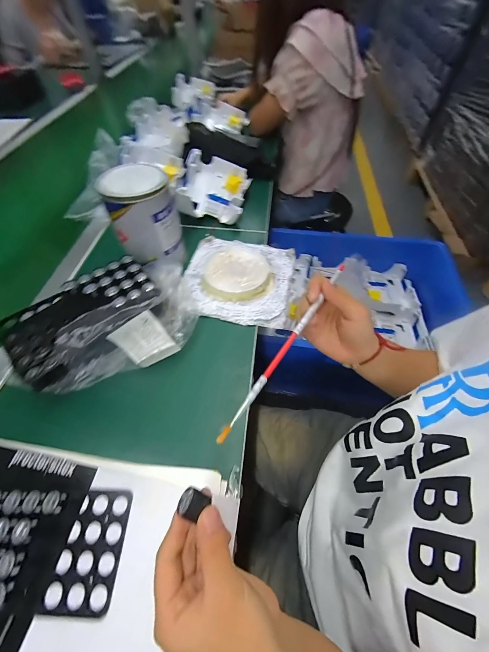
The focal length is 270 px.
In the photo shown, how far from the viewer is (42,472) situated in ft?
1.025

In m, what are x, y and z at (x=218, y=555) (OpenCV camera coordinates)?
(-0.017, 0.151, 0.178)

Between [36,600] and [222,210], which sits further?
[222,210]

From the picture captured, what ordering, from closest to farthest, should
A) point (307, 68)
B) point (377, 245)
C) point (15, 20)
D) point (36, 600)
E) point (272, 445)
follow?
point (36, 600)
point (272, 445)
point (307, 68)
point (377, 245)
point (15, 20)

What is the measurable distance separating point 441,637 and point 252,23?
1513mm

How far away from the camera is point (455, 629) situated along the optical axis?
165 millimetres

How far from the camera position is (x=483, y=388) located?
0.754ft

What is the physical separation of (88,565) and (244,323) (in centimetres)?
33.3

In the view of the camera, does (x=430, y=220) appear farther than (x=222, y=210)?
Yes

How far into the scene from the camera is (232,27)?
1.035 metres

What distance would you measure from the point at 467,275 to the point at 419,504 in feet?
5.434

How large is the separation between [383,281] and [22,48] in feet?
6.744

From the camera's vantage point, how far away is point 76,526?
0.932ft

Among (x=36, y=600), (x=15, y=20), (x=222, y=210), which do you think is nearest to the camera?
(x=36, y=600)

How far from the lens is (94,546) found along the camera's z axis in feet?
0.900

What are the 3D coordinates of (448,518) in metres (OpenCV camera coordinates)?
(0.151, 0.143, 0.201)

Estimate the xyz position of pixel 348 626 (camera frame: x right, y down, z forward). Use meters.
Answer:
(0.113, 0.325, 0.293)

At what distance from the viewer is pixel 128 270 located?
15.54 inches

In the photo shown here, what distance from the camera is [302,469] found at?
44.4 cm

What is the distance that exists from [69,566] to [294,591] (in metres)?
0.324

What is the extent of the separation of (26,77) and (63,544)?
62.63 inches

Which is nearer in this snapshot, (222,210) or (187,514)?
(187,514)

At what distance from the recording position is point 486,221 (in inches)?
48.67
